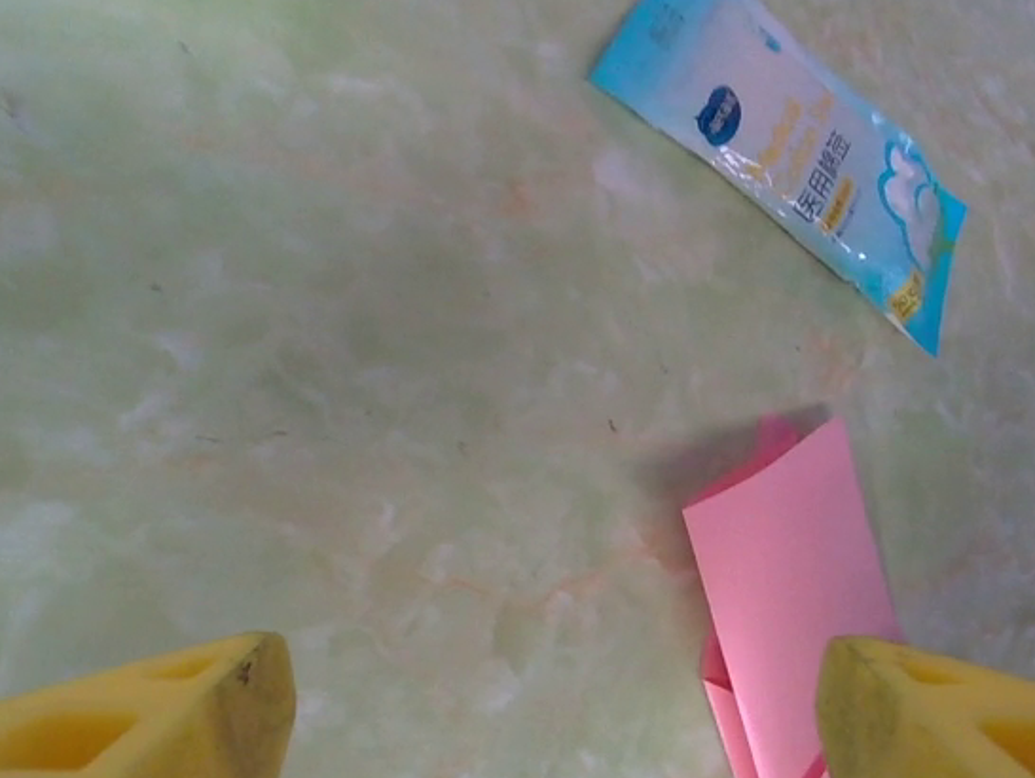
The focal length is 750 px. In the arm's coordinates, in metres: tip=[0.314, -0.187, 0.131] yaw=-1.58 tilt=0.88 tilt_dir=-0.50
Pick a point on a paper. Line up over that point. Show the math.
Paper: pixel (780, 534)
Spot straight below the gripper: (337, 595)
Offset right in the image ~ 0.157 m
Offset up in the image ~ 0.021 m
Image right, in the arm's axes = (cos(yaw), sin(yaw)) = (cos(-1.58), sin(-1.58)) = (-0.009, -1.000)
Image up, in the arm's axes = (-sin(yaw), cos(yaw)) = (1.000, -0.009)
Move = offset right * image right + offset up * image up = 0.157 * (-0.009, -1.000) + 0.021 * (1.000, -0.009) = (0.020, -0.157) m
Target = tip + move = (0.314, -0.187) + (0.020, -0.157) = (0.334, -0.344) m
Length of the move = sqrt(0.020**2 + (-0.157)**2) = 0.158 m
Lined up already (within 0.02 m)? 0.158 >= 0.02, so no
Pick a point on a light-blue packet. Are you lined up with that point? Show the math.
Light-blue packet: pixel (700, 59)
Spot straight below the gripper: (337, 595)
Offset right in the image ~ 0.114 m
Offset up in the image ~ 0.193 m
Image right, in the arm's axes = (cos(yaw), sin(yaw)) = (cos(-1.58), sin(-1.58)) = (-0.009, -1.000)
Image up, in the arm's axes = (-sin(yaw), cos(yaw)) = (1.000, -0.009)
Move = offset right * image right + offset up * image up = 0.114 * (-0.009, -1.000) + 0.193 * (1.000, -0.009) = (0.192, -0.116) m
Target = tip + move = (0.314, -0.187) + (0.192, -0.116) = (0.506, -0.303) m
Length of the move = sqrt(0.192**2 + (-0.116)**2) = 0.224 m
Lined up (within 0.02 m)? 0.224 >= 0.02, so no
